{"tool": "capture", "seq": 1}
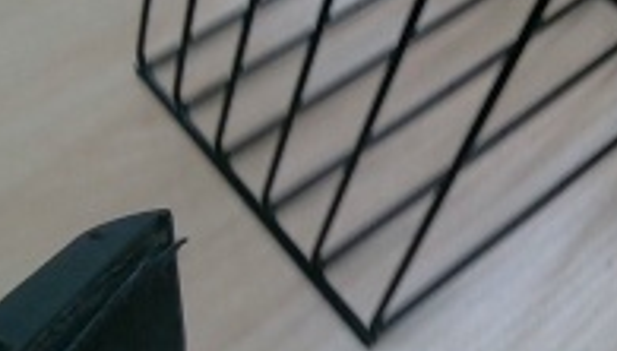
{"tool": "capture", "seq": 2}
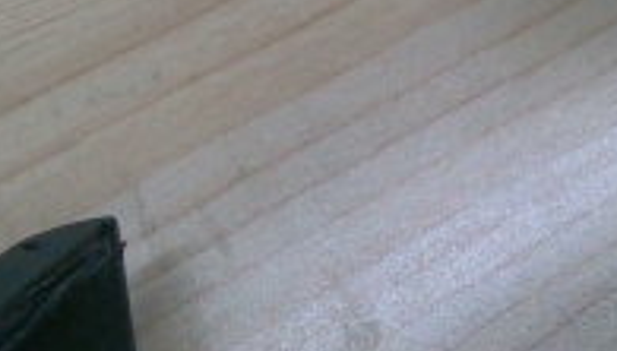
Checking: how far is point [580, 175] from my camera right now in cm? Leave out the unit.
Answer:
10.5
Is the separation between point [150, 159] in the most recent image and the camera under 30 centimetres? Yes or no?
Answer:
Yes.
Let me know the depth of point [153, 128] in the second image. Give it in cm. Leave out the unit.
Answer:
11.9
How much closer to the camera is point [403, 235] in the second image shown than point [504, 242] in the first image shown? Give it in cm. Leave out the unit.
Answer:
13.6
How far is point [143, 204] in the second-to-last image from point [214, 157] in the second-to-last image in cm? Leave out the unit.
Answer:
3.1
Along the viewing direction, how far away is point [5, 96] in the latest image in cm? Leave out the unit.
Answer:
12.4
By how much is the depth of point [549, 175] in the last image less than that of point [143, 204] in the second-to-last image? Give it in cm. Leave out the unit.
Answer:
16.3
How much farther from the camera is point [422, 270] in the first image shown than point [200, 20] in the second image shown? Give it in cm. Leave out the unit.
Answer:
11.6
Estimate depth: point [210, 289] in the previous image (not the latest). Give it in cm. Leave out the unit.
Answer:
24.7
